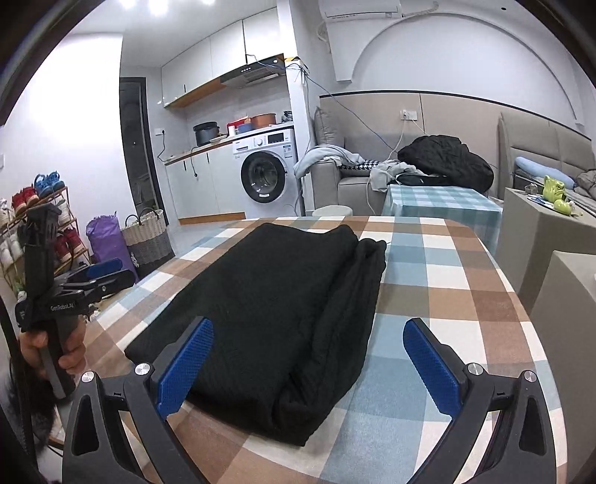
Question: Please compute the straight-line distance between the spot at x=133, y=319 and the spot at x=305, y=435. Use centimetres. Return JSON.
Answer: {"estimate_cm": 34.4}

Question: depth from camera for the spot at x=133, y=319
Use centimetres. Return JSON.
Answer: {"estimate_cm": 30.3}

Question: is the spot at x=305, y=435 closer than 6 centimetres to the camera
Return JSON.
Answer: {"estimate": false}

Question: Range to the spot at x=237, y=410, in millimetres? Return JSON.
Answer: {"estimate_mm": 150}

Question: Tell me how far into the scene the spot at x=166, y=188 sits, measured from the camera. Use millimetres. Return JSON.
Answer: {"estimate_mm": 2930}

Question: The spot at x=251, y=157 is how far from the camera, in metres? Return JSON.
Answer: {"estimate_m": 2.161}

